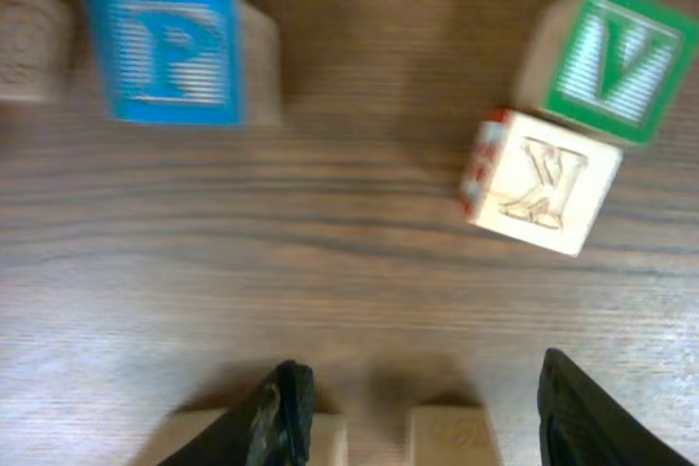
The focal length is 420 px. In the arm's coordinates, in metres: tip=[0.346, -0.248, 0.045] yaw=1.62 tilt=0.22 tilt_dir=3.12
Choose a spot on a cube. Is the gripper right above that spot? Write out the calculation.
Cube: pixel (452, 440)
Where the gripper would land: (405, 292)
Gap right in the image: about 0.017 m
Gap up in the image: about -0.049 m
Image right, in the arm's axes = (cos(yaw), sin(yaw)) = (cos(1.62), sin(1.62)) = (-0.049, 0.999)
Image up, in the arm's axes = (-sin(yaw), cos(yaw)) = (-0.999, -0.049)
Move = gap right * image right + gap up * image up = 0.017 * (-0.049, 0.999) + (-0.049) * (-0.999, -0.049) = (0.048, 0.019) m
New position = tip + move = (0.346, -0.248) + (0.048, 0.019) = (0.394, -0.229) m
Distance to move = sqrt(0.048^2 + 0.019^2) = 0.052 m
Lined up (within 0.02 m)? 0.052 >= 0.02, so no
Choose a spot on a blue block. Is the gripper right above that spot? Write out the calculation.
Blue block: pixel (167, 40)
Where the gripper would land: (405, 292)
Gap right in the image: about -0.056 m
Gap up in the image: about 0.076 m
Image right, in the arm's axes = (cos(yaw), sin(yaw)) = (cos(1.62), sin(1.62)) = (-0.049, 0.999)
Image up, in the arm's axes = (-sin(yaw), cos(yaw)) = (-0.999, -0.049)
Move = gap right * image right + gap up * image up = -0.056 * (-0.049, 0.999) + 0.076 * (-0.999, -0.049) = (-0.073, -0.060) m
New position = tip + move = (0.346, -0.248) + (-0.073, -0.060) = (0.273, -0.308) m
Distance to move = sqrt((-0.073)^2 + (-0.060)^2) = 0.094 m
Lined up (within 0.02 m)? 0.094 >= 0.02, so no
